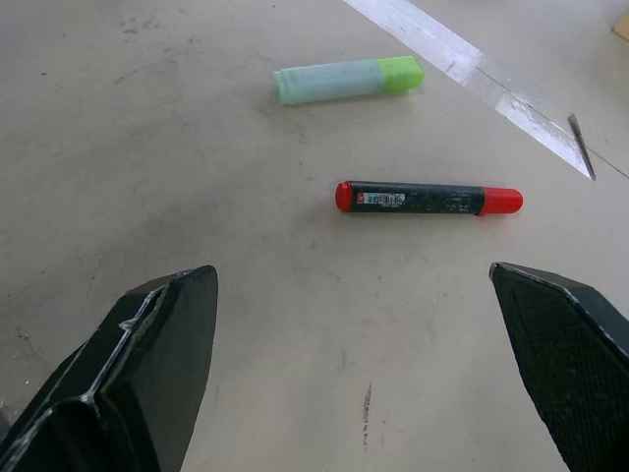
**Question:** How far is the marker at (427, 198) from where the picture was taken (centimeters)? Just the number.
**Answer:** 20.5

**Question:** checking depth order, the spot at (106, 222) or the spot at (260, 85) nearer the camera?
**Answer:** spot at (106, 222)

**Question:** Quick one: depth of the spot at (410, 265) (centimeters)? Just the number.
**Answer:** 19.3

